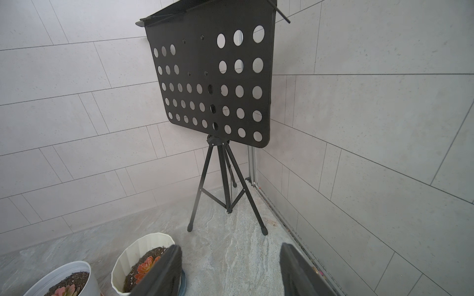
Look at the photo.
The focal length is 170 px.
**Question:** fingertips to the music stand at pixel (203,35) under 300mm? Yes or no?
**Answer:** No.

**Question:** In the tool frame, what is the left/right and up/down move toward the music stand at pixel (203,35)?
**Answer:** 61mm to the left; 146mm up.

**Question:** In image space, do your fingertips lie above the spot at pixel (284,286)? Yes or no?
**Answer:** Yes.

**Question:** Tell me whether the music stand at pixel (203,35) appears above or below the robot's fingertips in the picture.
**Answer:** Above.

